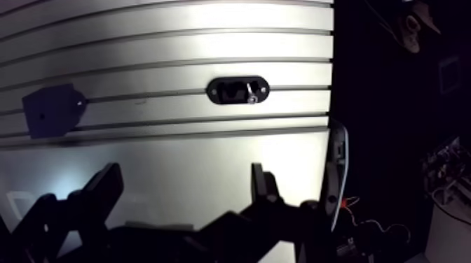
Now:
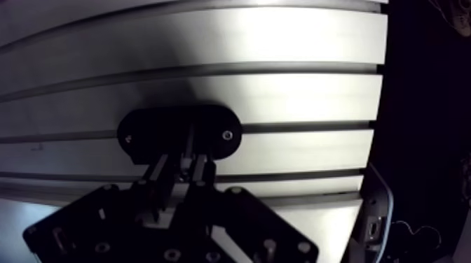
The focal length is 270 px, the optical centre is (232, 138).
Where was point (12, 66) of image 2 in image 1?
[136, 48]
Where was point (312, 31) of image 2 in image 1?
[299, 43]
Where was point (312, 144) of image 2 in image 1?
[301, 97]
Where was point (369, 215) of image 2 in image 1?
[335, 140]
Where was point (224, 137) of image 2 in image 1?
[262, 91]
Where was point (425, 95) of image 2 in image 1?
[381, 104]
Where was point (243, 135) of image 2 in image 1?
[268, 91]
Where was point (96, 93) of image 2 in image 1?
[195, 67]
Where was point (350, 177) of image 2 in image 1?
[321, 117]
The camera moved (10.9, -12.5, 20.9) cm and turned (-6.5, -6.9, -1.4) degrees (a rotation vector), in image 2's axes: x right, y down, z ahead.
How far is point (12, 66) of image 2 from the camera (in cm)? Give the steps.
Match in image 1: (136, 48)
Lens distortion: too large to triangulate
Depth ≈ 18.7 cm
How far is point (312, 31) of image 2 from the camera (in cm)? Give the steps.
Match in image 1: (299, 43)
Lens distortion: too large to triangulate
Depth ≈ 17.7 cm
